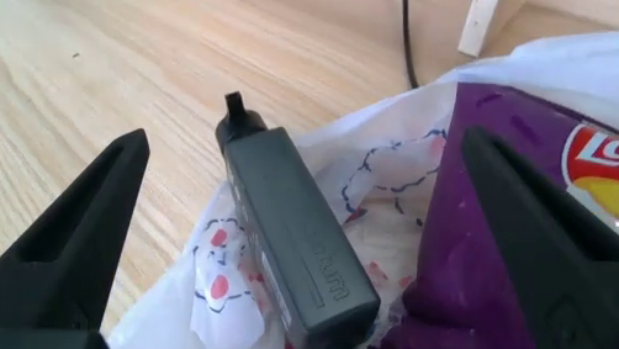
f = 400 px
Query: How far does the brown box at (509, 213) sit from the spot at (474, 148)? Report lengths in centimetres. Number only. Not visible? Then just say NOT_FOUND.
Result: NOT_FOUND
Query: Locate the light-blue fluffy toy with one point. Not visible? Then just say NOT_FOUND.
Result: NOT_FOUND
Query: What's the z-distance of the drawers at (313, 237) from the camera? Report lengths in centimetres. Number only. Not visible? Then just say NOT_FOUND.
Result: NOT_FOUND
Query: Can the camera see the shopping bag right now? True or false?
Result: true
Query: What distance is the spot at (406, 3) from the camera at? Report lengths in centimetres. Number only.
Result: 41.9
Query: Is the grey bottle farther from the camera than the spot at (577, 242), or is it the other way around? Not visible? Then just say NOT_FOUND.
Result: grey bottle
